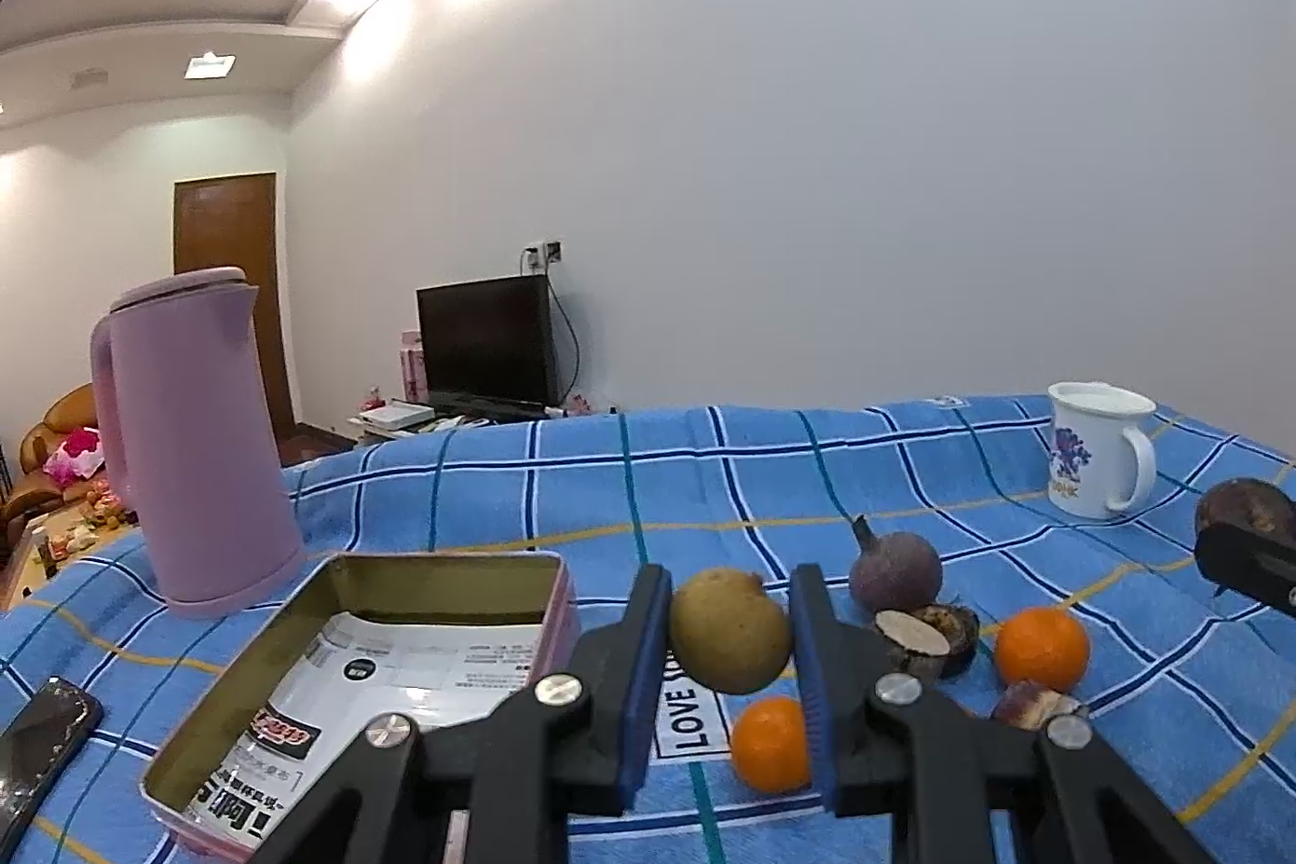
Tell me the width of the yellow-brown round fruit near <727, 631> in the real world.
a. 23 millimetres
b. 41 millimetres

a

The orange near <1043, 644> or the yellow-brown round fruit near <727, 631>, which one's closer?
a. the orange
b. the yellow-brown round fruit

b

